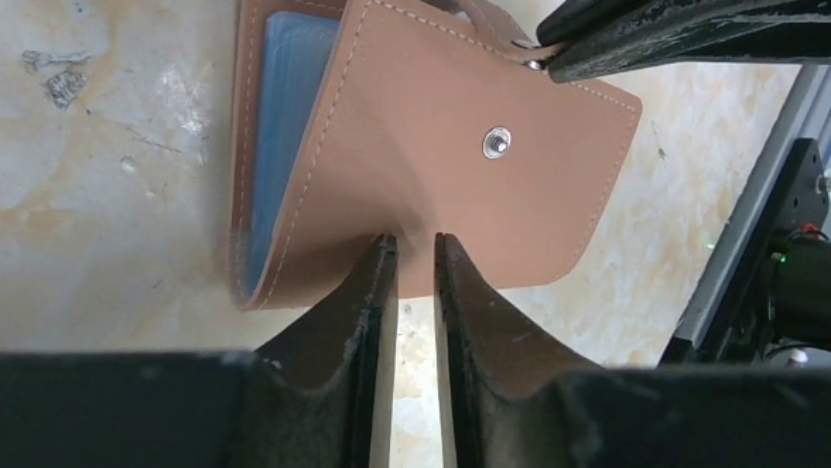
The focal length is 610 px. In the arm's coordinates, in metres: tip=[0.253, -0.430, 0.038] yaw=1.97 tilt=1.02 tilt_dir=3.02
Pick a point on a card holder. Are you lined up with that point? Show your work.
Card holder: pixel (410, 137)
Spot straight below the gripper: (406, 247)
Offset right in the image ≈ -0.005 m
Offset up in the image ≈ 0.027 m
Image right, in the arm's axes = (cos(yaw), sin(yaw)) = (cos(1.97), sin(1.97)) = (-0.389, 0.921)
Image up, in the arm's axes = (-sin(yaw), cos(yaw)) = (-0.921, -0.389)
Move = offset right × image right + offset up × image up = -0.005 × (-0.389, 0.921) + 0.027 × (-0.921, -0.389) = (-0.023, -0.015) m
Target = tip + move = (0.253, -0.430) + (-0.023, -0.015) = (0.230, -0.445) m
Distance to move = √((-0.023)² + (-0.015)²) = 0.027 m
Lined up (within 0.02 m)? 0.027 ≥ 0.02, so no
